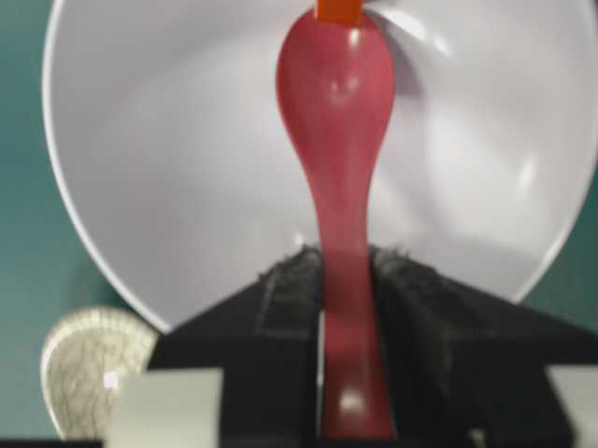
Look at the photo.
[request] Where in the image do you see the bowl, and how far from the camera (in inches)? Don't guess: give "missing" if it isn't shown.
[reply] <149, 187>, 8.3 inches
[request] Give me the range from the camera to the point at <201, 108>.
[reply] 8.6 inches
[request] Compute the depth of the point at <429, 90> in camera coordinates.
[reply] 8.2 inches
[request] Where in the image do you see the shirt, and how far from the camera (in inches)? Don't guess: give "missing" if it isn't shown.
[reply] missing
